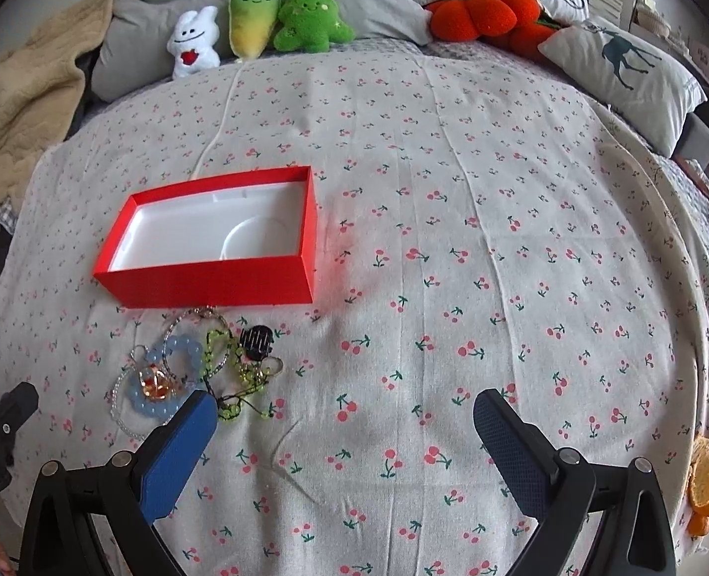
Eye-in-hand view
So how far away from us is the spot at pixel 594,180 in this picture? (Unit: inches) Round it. 11 inches
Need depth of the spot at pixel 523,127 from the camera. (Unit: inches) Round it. 13 inches
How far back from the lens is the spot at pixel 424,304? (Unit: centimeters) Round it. 22 centimeters
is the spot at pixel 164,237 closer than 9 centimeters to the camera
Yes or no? No
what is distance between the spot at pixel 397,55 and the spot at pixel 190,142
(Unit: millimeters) 360 millimeters
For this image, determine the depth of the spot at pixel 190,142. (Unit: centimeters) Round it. 35 centimeters
